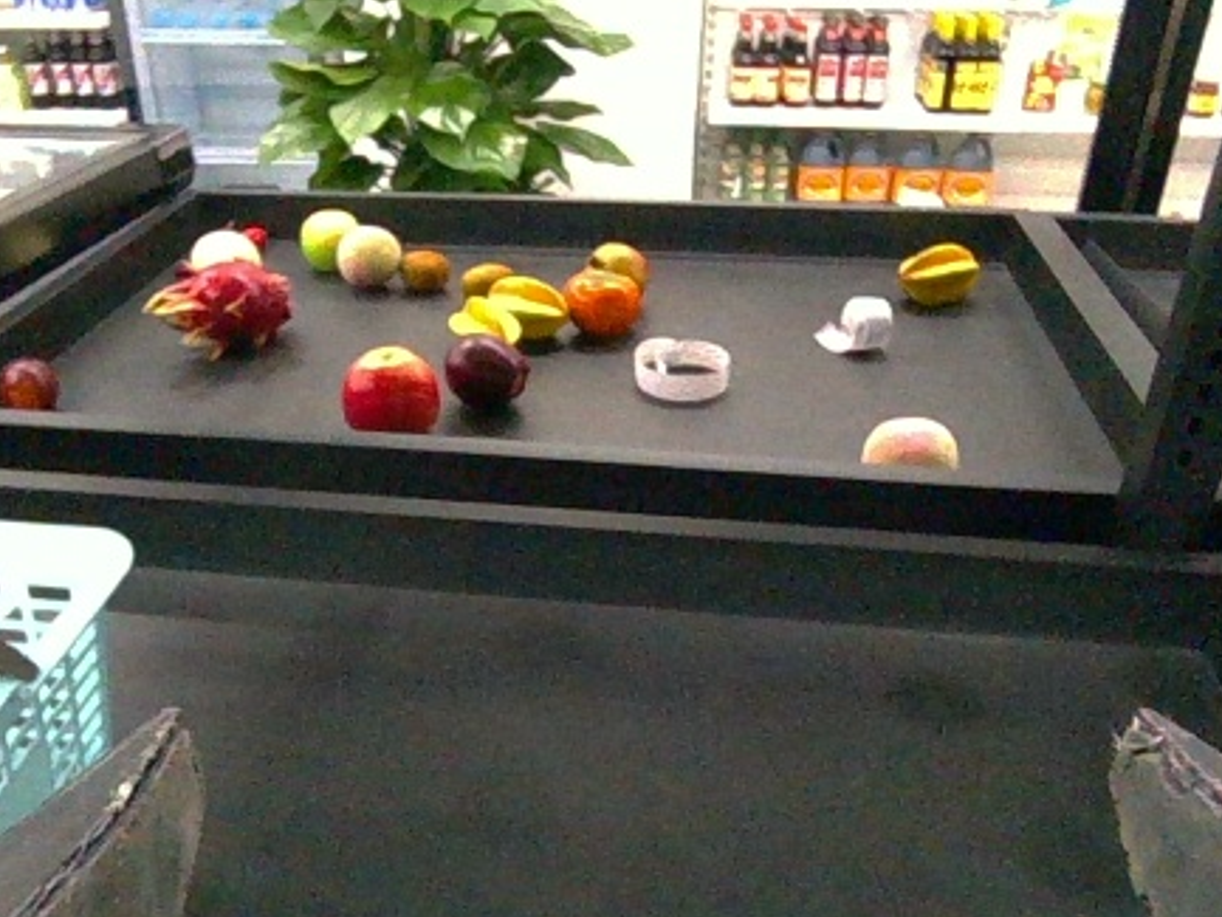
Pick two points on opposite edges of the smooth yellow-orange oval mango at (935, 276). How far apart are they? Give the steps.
Real size ≈ 9.8 cm
Edges: (898, 276), (980, 276)
Apparent size = 980 − 898 = 82 px
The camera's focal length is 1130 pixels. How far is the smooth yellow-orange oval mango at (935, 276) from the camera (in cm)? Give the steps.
Depth = focal length × real size / apparent size = 1130 × 9.8 / 82 = 135.0 cm
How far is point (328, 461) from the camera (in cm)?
93.7
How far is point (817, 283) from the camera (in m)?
1.415
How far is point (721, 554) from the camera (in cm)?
81.7
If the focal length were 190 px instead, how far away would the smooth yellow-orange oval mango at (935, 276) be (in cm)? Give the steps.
Depth = focal length × real size / apparent size = 190 × 9.8 / 82 = 22.7 cm
